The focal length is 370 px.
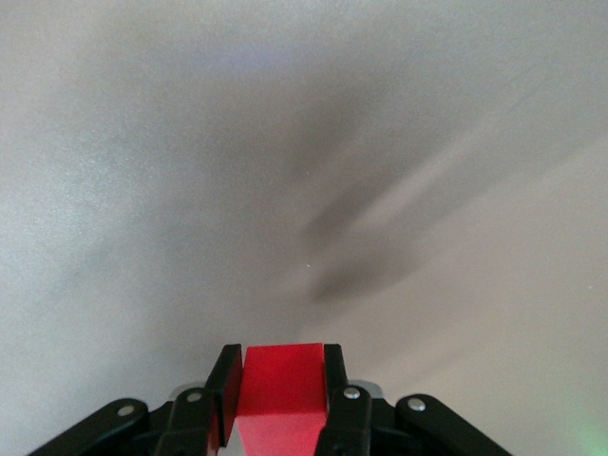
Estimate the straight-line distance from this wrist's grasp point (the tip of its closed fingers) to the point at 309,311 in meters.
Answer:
0.059

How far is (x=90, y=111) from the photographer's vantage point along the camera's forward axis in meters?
0.157

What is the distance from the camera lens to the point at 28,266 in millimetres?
193

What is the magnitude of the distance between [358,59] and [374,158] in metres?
0.045

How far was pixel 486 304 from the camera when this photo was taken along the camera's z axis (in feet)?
0.741

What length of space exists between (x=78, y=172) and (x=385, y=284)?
0.553 ft

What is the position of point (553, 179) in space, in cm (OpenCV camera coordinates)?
(12.6, -2.6, 18.5)

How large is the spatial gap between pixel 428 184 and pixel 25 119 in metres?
0.186

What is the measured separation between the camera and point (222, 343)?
0.230 meters

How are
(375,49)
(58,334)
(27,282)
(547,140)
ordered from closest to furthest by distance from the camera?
(375,49) → (547,140) → (27,282) → (58,334)

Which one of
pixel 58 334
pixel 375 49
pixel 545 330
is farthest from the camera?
pixel 545 330

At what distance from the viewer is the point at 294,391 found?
142mm

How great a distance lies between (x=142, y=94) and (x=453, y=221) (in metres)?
0.162

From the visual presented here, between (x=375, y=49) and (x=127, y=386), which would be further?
(x=127, y=386)

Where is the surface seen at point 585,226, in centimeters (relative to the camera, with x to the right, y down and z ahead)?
(15.5, -0.2, 20.1)

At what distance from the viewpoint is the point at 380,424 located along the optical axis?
0.354ft

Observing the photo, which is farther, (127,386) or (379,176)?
(127,386)

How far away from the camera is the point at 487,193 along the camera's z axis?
0.614ft

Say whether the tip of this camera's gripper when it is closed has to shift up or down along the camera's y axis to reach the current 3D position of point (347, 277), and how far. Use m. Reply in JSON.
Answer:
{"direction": "up", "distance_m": 0.032}

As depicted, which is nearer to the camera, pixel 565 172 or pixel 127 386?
pixel 565 172

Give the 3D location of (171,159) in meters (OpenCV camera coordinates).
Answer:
(-0.062, -0.033, 0.169)

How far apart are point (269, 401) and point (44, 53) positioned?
0.163 meters

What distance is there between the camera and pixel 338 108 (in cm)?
16.2

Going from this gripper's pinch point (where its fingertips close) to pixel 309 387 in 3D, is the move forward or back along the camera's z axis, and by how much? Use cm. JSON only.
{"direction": "back", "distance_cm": 2.0}

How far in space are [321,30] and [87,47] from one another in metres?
0.093

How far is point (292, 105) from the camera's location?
0.161 meters

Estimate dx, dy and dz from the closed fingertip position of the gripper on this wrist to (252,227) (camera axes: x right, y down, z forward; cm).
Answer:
(-1.7, -6.1, 2.6)
